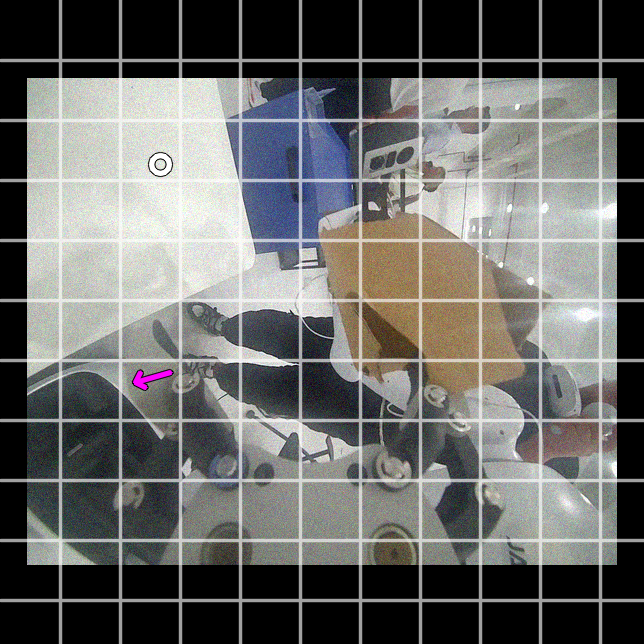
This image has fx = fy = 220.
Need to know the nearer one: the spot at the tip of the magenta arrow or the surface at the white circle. the spot at the tip of the magenta arrow
